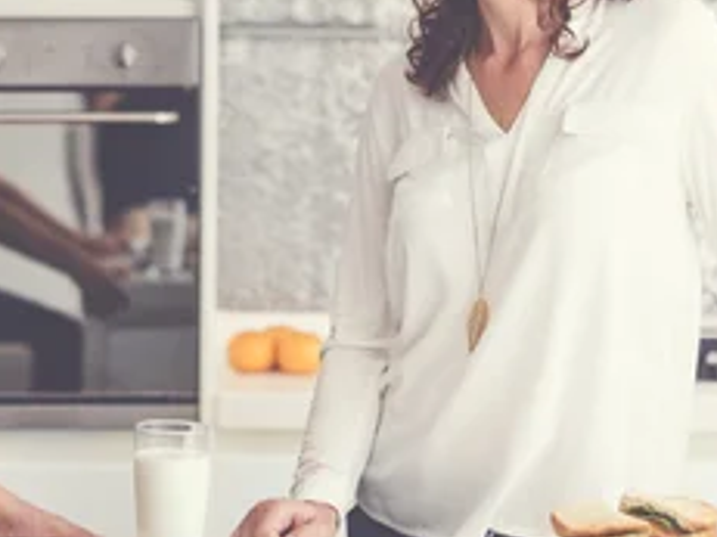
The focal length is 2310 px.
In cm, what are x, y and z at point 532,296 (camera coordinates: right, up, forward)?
(16, -3, 216)

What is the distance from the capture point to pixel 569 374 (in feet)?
7.10

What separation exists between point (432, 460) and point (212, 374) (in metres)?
1.16

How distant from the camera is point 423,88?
227cm

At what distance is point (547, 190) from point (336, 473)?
0.34 m

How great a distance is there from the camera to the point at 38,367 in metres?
3.33

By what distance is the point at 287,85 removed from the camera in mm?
3768

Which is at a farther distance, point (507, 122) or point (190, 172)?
point (190, 172)

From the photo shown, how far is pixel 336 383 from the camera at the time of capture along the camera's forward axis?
2264mm

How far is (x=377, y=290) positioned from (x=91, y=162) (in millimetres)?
1081

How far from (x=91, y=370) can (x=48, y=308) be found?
110 mm

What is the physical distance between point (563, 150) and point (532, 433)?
0.26m

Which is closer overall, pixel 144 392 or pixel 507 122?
pixel 507 122

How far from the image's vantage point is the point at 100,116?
3279 mm

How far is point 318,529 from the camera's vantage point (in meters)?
1.98

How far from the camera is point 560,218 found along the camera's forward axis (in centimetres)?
215

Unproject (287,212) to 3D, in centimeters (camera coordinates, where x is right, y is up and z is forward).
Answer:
(-12, 9, 380)

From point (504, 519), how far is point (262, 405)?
3.55 ft

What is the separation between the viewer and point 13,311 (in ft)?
10.9

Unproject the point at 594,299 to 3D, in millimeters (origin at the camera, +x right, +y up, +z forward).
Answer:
(217, -29, 2154)
